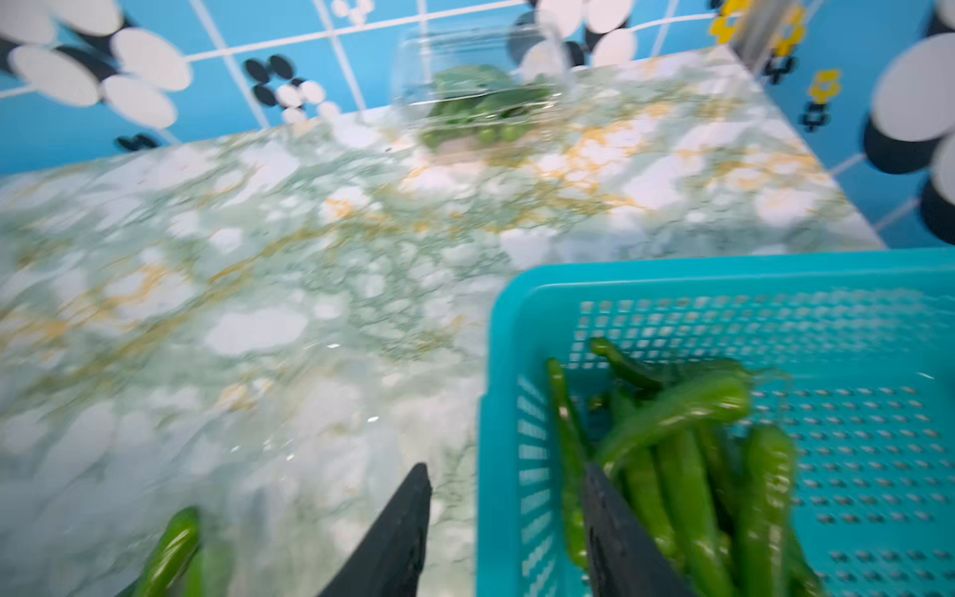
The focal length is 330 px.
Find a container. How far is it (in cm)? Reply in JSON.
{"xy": [482, 81], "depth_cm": 33.7}
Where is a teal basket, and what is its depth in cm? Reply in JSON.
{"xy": [847, 320], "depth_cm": 20.0}
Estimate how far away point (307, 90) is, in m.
0.395
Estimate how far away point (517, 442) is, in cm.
15.2
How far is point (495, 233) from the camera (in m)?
0.320
